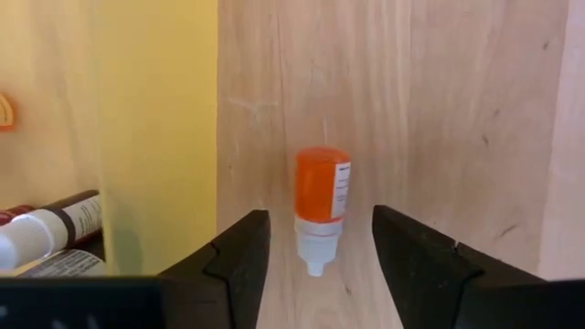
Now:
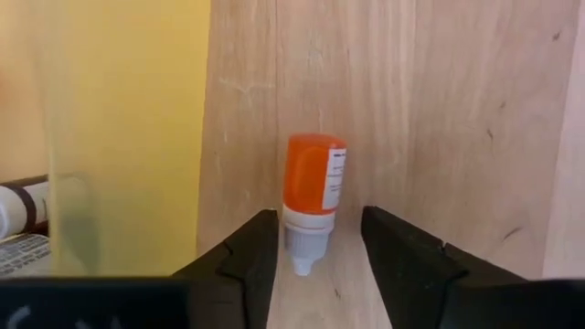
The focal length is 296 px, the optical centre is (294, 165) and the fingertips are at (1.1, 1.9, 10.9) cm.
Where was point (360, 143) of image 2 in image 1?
[363, 149]
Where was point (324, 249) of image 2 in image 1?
[334, 252]
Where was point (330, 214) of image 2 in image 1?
[338, 221]
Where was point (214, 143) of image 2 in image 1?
[227, 158]
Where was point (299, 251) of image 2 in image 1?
[311, 255]
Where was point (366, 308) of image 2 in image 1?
[376, 304]
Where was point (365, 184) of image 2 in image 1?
[369, 186]
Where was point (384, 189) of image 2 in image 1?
[387, 191]
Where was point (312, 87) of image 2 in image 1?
[315, 102]
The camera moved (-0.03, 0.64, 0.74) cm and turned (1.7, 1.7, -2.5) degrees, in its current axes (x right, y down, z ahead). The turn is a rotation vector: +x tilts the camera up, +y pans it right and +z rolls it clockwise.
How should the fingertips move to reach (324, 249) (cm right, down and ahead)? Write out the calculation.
In image 1: (334, 252)
Lens distortion: small
With the camera's turn undone = (334, 252) rotated by (-1.7, -1.7, 2.5) degrees = (321, 263)
Parallax in y = 263 - 249 = 14 px
Pixels from centre = 263 - 165 = 98 px
Depth = (focal length * move down - pixels from centre * move ahead) / parallax = (296 * 0.64 - 98 * 0.74) / 14 = (189.44 - 72.52) / 14 = 116.92 / 14 = 8.4 cm
Right of the camera = (x - centre x) * depth / focal length = (324 - 294) * 8.4 / 296 = 0.9 cm
Down from the camera = (y - centre y) * depth / focal length = (249 - 165) * 8.4 / 296 = 2.4 cm
From the fingertips = (right, down, depth) - fingertips = (0.9, 2.4, 8.4) - (1.1, 1.9, 10.9) = (-0.2, 0.5, -2.5) cm
Between the fingers? maybe
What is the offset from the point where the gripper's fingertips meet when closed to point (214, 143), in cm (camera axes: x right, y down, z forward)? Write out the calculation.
In image 1: (227, 158)
Lens distortion: small
With the camera's turn undone = (227, 158) rotated by (-1.7, -1.7, 2.5) degrees = (218, 164)
Parallax in y = 164 - 143 = 21 px
Pixels from centre = 164 - 165 = -1 px
Depth = (focal length * move down - pixels from centre * move ahead) / parallax = (296 * 0.64 - (-1) * 0.74) / 21 = (189.44 - (-0.74)) / 21 = 190.18 / 21 = 9.1 cm
Right of the camera = (x - centre x) * depth / focal length = (214 - 294) * 9.1 / 296 = -2.5 cm
Down from the camera = (y - centre y) * depth / focal length = (143 - 165) * 9.1 / 296 = -0.7 cm
From the fingertips = (right, down, depth) - fingertips = (-2.5, -0.7, 9.1) - (1.1, 1.9, 10.9) = (-3.6, -2.6, -1.8) cm
Between the fingers? no
